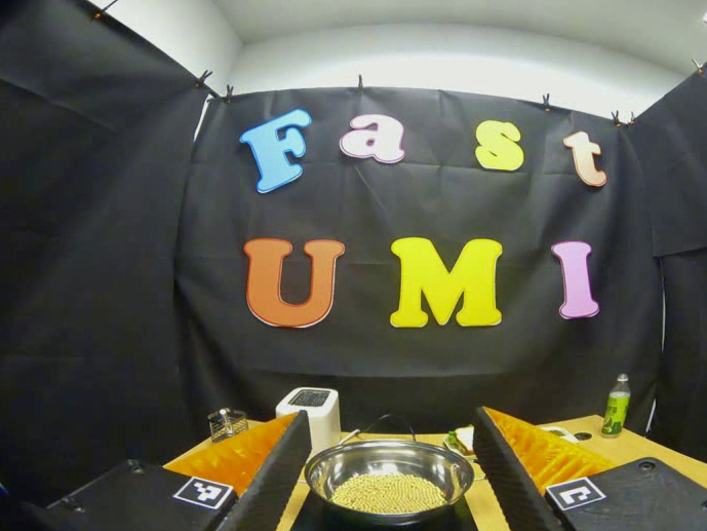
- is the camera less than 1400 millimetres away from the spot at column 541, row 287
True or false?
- True.
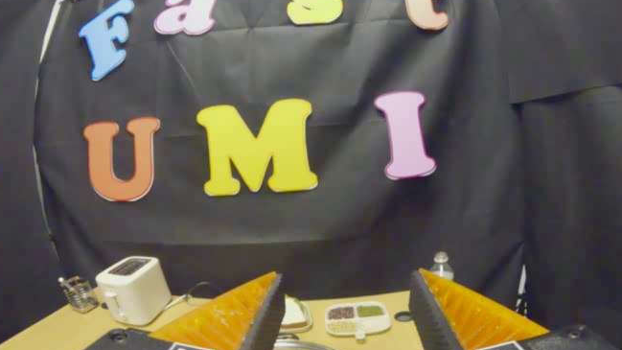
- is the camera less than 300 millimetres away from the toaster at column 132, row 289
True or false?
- False.
